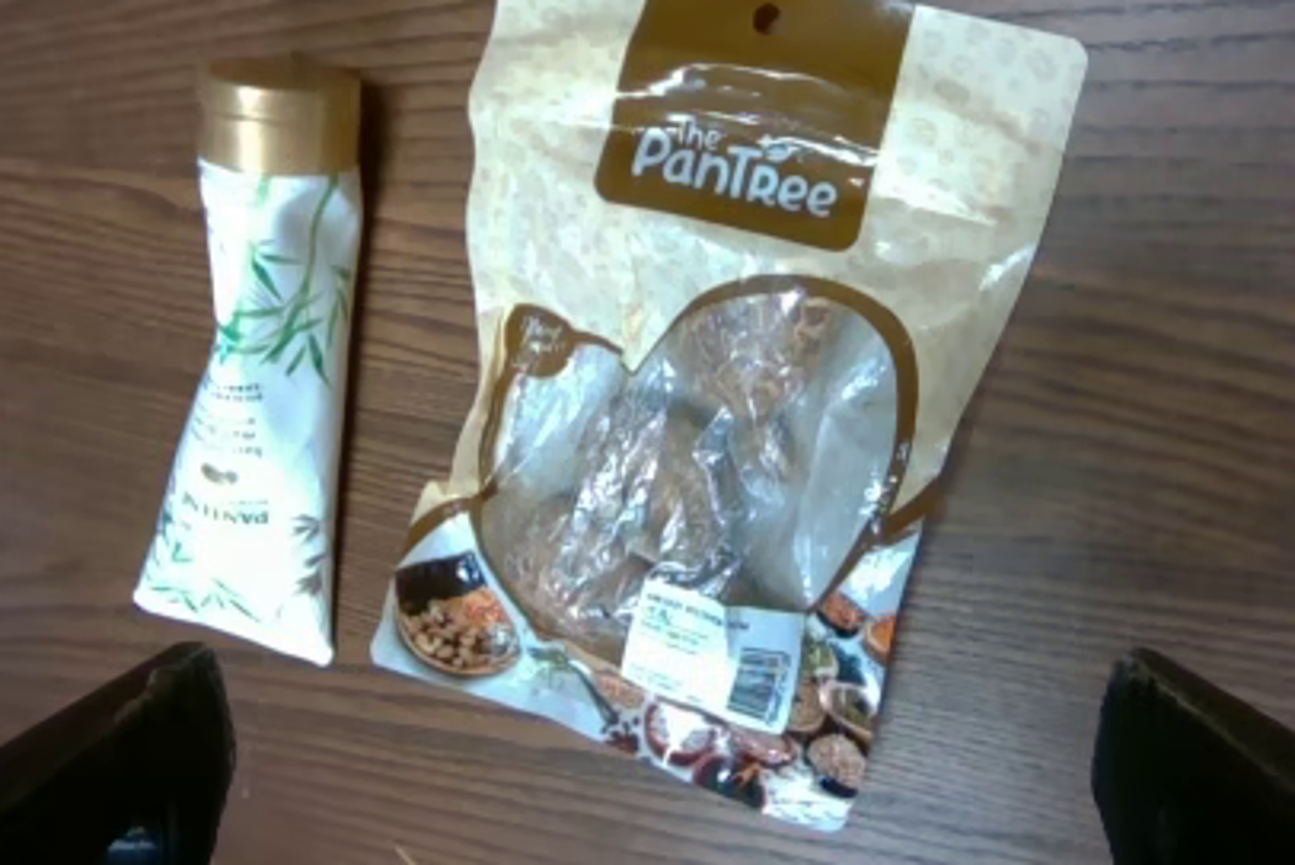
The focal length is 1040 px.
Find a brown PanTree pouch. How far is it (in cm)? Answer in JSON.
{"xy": [770, 148], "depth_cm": 26.6}
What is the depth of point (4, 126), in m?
0.402
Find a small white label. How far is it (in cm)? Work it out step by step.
Location: (712, 659)
Endpoints: (631, 637), (796, 675)
Size in pixels = √((796 - 631)² + (675 - 637)²) = 169 px
Physical size ≈ 4.8 cm
Distance from the camera = focal length × physical size / size in pixels = 1040 × 4.8 / 169 = 29.5 cm
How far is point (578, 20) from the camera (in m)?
0.280
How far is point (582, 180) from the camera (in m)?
0.277
